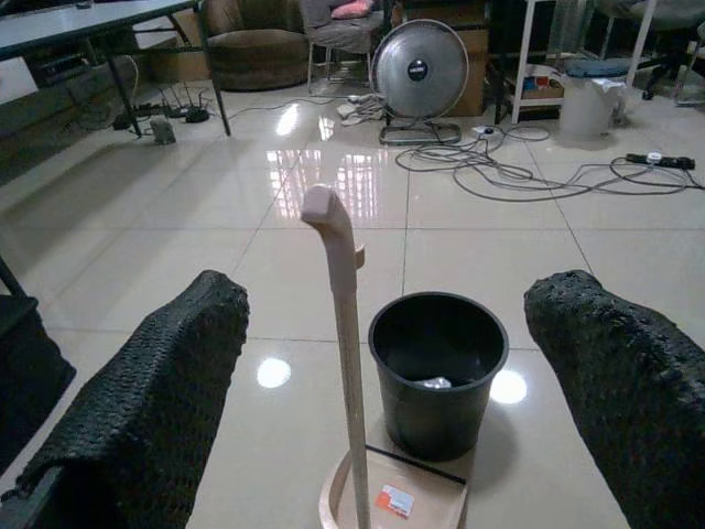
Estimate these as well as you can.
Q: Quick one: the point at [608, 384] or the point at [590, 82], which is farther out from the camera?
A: the point at [590, 82]
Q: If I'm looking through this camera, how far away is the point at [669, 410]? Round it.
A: 6cm
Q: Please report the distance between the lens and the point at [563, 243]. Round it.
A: 135cm
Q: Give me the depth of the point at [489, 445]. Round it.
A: 87cm
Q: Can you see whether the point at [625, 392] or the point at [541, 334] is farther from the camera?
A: the point at [541, 334]
